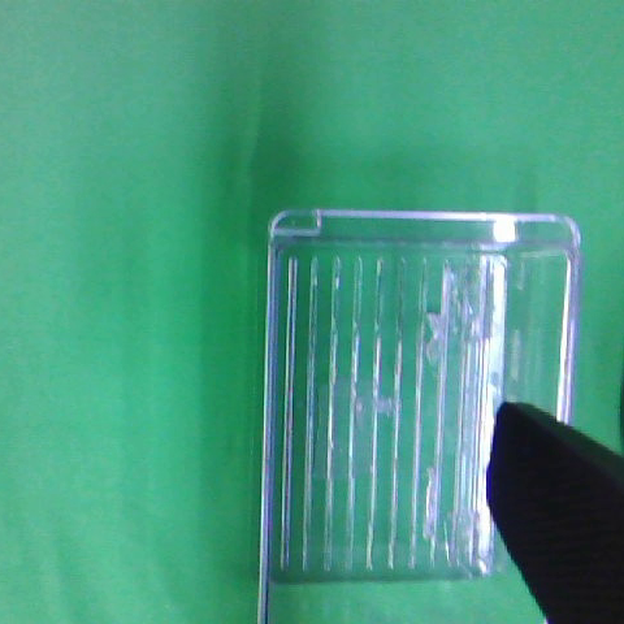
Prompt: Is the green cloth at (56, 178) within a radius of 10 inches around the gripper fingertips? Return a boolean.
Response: true

